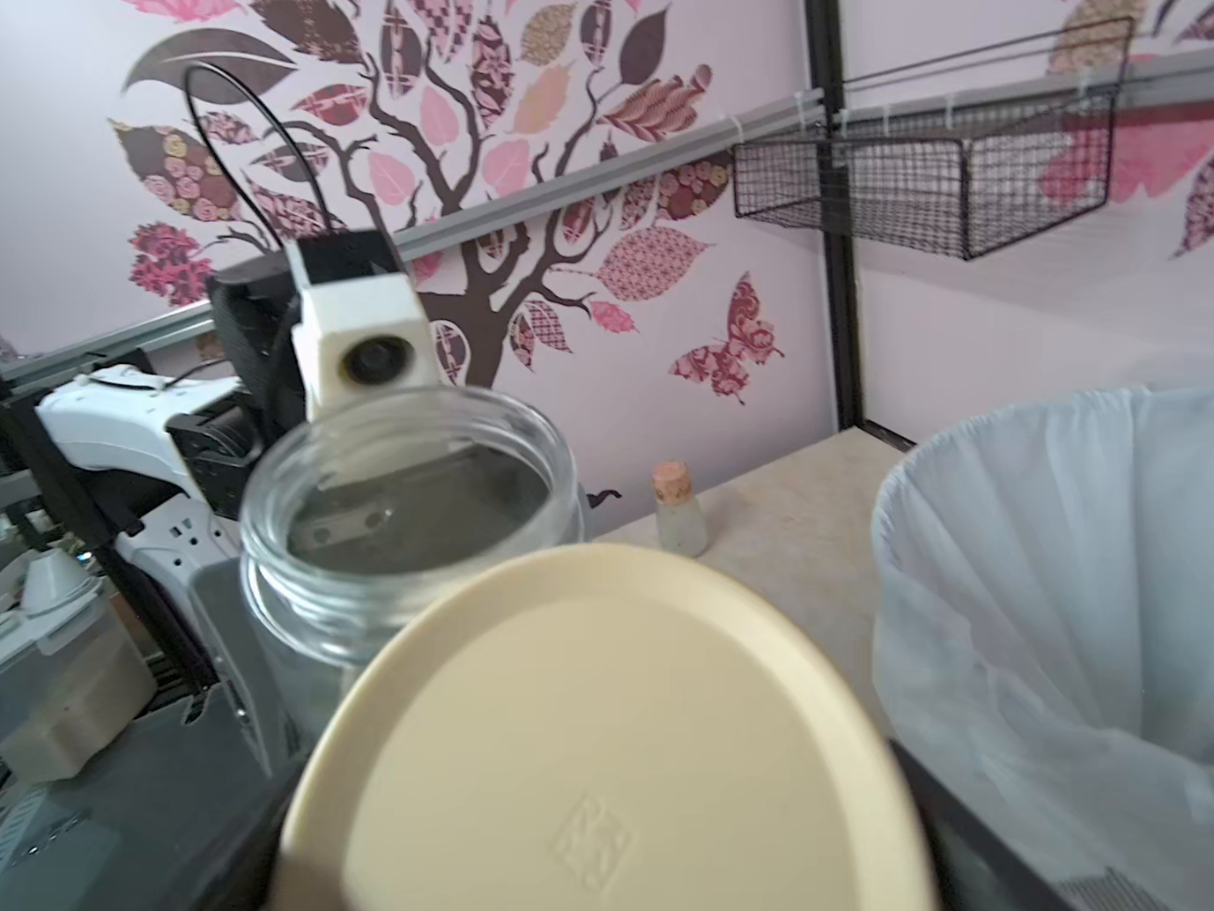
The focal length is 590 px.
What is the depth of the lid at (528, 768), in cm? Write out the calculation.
Actual size ≈ 7.3 cm
Opposite edges: (307, 768), (896, 768)
Size in pixels = 896 - 307 = 589 px
Distance from the camera = focal length * actual size / size in pixels = 590 * 7.3 / 589 = 7.3 cm
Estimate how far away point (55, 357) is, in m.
0.632
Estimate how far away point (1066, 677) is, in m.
0.363
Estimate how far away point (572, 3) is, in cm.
67.6
